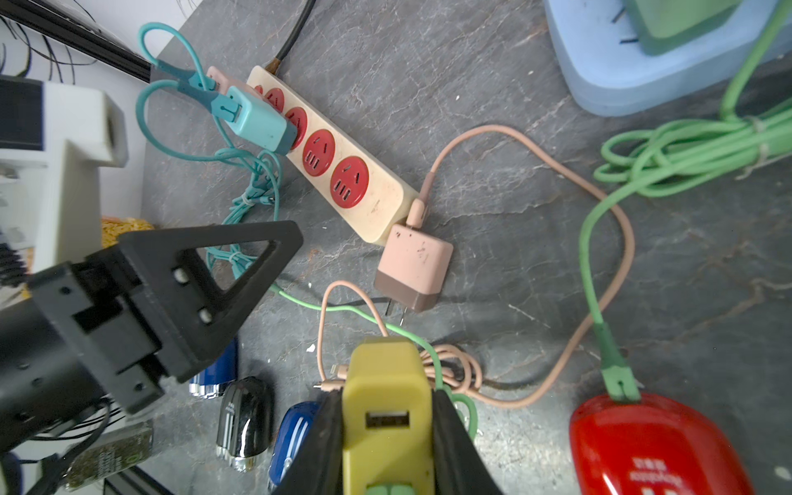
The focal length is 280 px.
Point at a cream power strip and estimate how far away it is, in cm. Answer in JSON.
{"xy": [367, 193], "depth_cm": 20.0}
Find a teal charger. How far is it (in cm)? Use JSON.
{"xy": [260, 124], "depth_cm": 21.4}
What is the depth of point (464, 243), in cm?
18.7
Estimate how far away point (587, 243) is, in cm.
12.0
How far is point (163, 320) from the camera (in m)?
0.12
